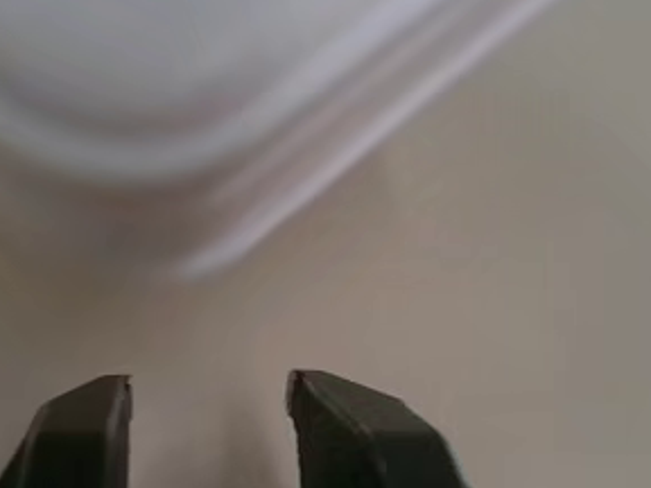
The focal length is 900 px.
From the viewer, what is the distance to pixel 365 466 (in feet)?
0.234

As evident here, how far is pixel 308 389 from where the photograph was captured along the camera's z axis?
0.086m

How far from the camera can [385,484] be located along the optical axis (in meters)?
0.069

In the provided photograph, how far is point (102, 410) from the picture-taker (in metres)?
0.076

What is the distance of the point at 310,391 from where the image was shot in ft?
0.283
